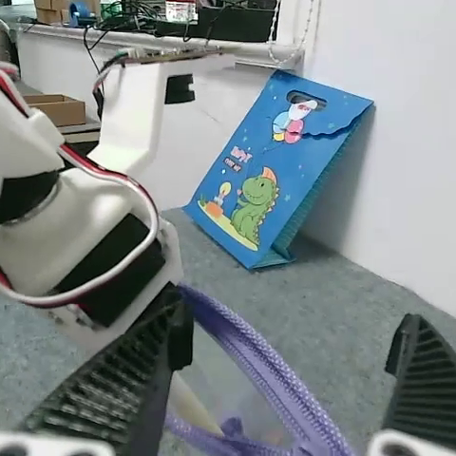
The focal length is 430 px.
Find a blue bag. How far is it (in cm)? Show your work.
Location: (284, 171)
Edges: (227, 251), (317, 83)
Size in the image = sqrt((317 - 227)^2 + (251 - 83)^2) = 191 px
Actual size: about 25.6 cm
Distance from the camera = focal length * actual size / size in the image = 430 * 25.6 / 191 = 57.6 cm
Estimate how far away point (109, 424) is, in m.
0.081
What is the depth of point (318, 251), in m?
0.625
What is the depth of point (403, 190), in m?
0.519
